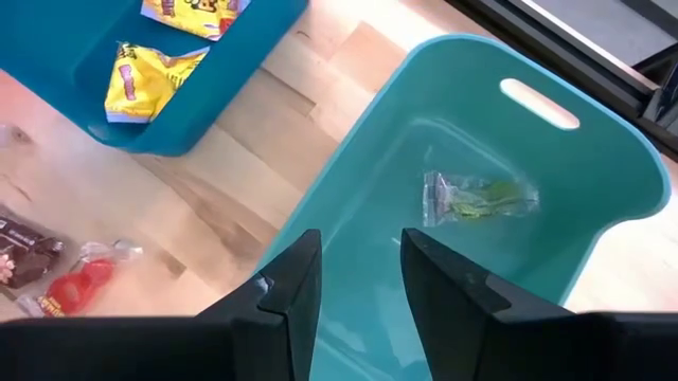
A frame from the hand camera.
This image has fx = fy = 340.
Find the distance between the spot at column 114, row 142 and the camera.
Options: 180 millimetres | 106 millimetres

180 millimetres

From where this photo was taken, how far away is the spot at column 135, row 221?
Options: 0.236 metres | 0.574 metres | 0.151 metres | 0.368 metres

0.236 metres

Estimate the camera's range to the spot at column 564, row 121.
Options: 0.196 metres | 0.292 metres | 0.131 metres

0.196 metres

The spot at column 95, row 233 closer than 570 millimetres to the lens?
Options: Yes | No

Yes

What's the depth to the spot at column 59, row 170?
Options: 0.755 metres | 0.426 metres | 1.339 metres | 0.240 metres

0.240 metres

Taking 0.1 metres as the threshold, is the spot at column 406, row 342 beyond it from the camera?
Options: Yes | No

Yes

